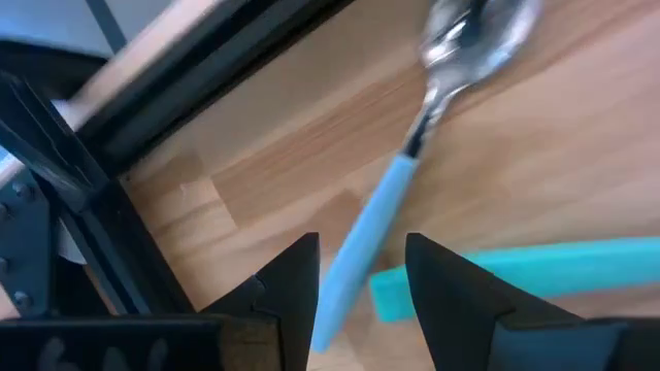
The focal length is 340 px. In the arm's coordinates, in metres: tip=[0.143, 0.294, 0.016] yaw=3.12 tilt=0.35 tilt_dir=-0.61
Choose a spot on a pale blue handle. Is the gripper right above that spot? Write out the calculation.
Pale blue handle: at (344, 278)
Going straight down, the gripper lands at: (375, 229)
Gap right in the picture ≈ -0.012 m
Gap up in the picture ≈ -0.021 m
Picture right, in the arm's axes = (cos(yaw), sin(yaw)) = (cos(3.12), sin(3.12)) = (-1.000, 0.022)
Picture up, in the arm's axes = (-sin(yaw), cos(yaw)) = (-0.022, -1.000)
Move = gap right × picture right + gap up × picture up = -0.012 × (-1.000, 0.022) + (-0.021) × (-0.022, -1.000) = (0.012, 0.021) m
New position = tip + move = (0.143, 0.294) + (0.012, 0.021) = (0.155, 0.315) m
Distance to move = √(0.012² + 0.021²) = 0.024 m
Lined up (within 0.02 m)? 0.024 ≥ 0.02, so no
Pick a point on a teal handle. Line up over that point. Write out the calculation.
Teal handle: at (567, 268)
Going straight down, the gripper lands at: (375, 229)
Gap right in the picture ≈ 0.065 m
Gap up in the picture ≈ -0.009 m
Picture right, in the arm's axes = (cos(yaw), sin(yaw)) = (cos(3.12), sin(3.12)) = (-1.000, 0.022)
Picture up, in the arm's axes = (-sin(yaw), cos(yaw)) = (-0.022, -1.000)
Move = gap right × picture right + gap up × picture up = 0.065 × (-1.000, 0.022) + (-0.009) × (-0.022, -1.000) = (-0.065, 0.010) m
New position = tip + move = (0.143, 0.294) + (-0.065, 0.010) = (0.078, 0.304) m
Distance to move = √((-0.065)² + 0.010²) = 0.066 m
Lined up already (within 0.02 m)? 0.066 ≥ 0.02, so no
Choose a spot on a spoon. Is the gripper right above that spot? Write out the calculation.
Spoon: at (477, 30)
Going straight down, the gripper lands at: (375, 229)
Gap right in the picture ≈ 0.034 m
Gap up in the picture ≈ 0.070 m
Picture right, in the arm's axes = (cos(yaw), sin(yaw)) = (cos(3.12), sin(3.12)) = (-1.000, 0.022)
Picture up, in the arm's axes = (-sin(yaw), cos(yaw)) = (-0.022, -1.000)
Move = gap right × picture right + gap up × picture up = 0.034 × (-1.000, 0.022) + 0.070 × (-0.022, -1.000) = (-0.036, -0.069) m
New position = tip + move = (0.143, 0.294) + (-0.036, -0.069) = (0.107, 0.225) m
Distance to move = √((-0.036)² + (-0.069)²) = 0.078 m
Lined up (within 0.02 m)? 0.078 ≥ 0.02, so no
